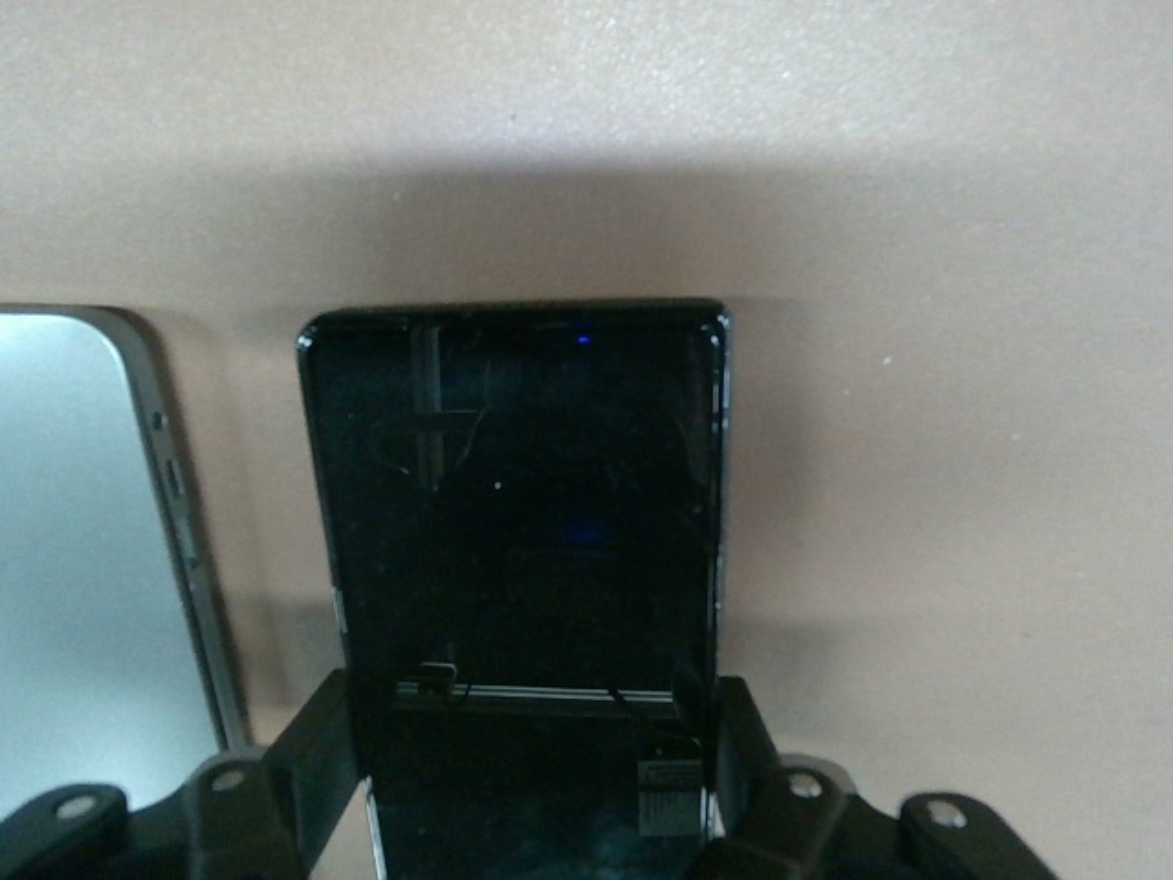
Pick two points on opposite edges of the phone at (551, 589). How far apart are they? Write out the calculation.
Physical span ≈ 6.9 cm
Opposite edges: (336, 589), (717, 589)
Span in the image = 717 − 336 = 381 px
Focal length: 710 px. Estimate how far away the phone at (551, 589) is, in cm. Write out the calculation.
Depth = focal length × physical span ÷ span in the image = 710 × 6.9 ÷ 381 = 12.9 cm
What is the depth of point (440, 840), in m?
0.145
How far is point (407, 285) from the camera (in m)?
0.129
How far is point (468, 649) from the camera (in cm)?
13.0
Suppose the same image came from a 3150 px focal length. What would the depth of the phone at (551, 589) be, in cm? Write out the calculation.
Depth = focal length × physical span ÷ span in the image = 3150 × 6.9 ÷ 381 = 57.0 cm
